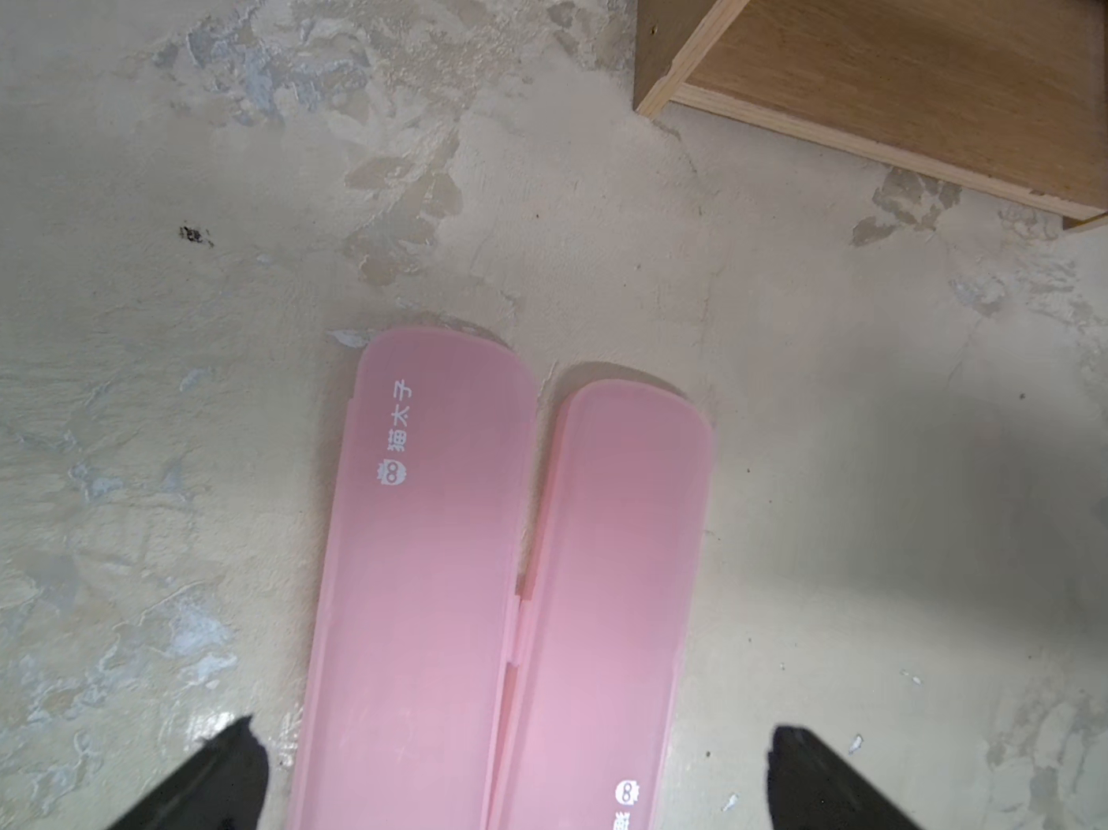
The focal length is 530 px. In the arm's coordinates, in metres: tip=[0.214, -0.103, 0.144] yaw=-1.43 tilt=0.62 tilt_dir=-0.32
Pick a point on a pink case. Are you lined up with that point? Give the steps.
Pink case: pixel (422, 547)
Spot straight below the gripper: (435, 617)
Offset right in the picture ≈ -0.007 m
Offset up in the picture ≈ 0.025 m
Picture right, in the arm's axes = (cos(yaw), sin(yaw)) = (cos(-1.43), sin(-1.43)) = (0.140, -0.990)
Picture up, in the arm's axes = (-sin(yaw), cos(yaw)) = (0.990, 0.140)
Move = offset right × picture right + offset up × picture up = -0.007 × (0.140, -0.990) + 0.025 × (0.990, 0.140) = (0.024, 0.010) m
Target = tip + move = (0.214, -0.103) + (0.024, 0.010) = (0.238, -0.093) m
Length of the move = √(0.024² + 0.010²) = 0.026 m
Lined up (within 0.02 m)? 0.026 ≥ 0.02, so no
